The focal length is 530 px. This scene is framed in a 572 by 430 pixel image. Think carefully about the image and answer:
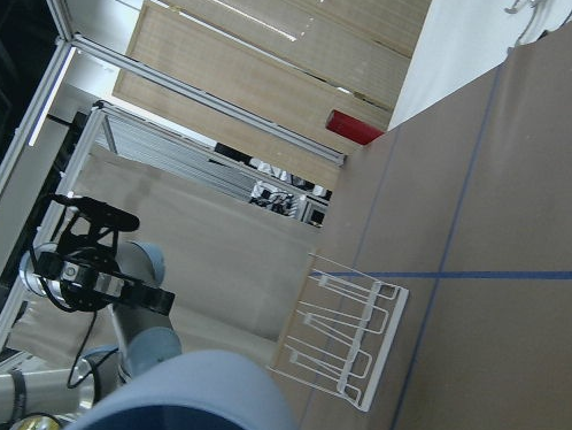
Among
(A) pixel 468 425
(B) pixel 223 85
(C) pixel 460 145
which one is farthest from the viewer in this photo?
(B) pixel 223 85

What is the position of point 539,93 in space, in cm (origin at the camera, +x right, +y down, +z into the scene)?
(36.1, -17.3, 77.4)

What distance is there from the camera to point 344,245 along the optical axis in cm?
127.3

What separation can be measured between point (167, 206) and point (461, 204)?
4.858 ft

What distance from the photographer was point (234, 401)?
146 mm

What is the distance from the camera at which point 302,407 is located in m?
1.125

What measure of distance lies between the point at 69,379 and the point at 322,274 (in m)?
0.666

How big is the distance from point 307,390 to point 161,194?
1.223 m

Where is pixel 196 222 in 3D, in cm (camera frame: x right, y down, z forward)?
(-36.3, 3.0, 214.3)

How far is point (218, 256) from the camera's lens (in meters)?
2.146

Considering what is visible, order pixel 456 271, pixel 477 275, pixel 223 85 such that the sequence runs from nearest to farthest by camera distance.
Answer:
1. pixel 477 275
2. pixel 456 271
3. pixel 223 85

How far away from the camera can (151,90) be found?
2.046m

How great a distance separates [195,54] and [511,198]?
1.562 metres

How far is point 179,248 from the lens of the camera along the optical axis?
211.3 cm

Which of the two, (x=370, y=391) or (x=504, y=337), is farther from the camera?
(x=370, y=391)

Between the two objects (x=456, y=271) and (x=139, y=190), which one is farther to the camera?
(x=139, y=190)

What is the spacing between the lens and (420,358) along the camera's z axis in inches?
31.06

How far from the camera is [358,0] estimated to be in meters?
2.279

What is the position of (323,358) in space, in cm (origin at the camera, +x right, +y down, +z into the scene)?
(7.8, 30.1, 112.1)

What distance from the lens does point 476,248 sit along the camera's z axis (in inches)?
30.26

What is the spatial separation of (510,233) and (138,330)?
52.2 cm

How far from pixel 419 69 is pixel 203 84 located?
848mm

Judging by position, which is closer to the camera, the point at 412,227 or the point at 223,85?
the point at 412,227
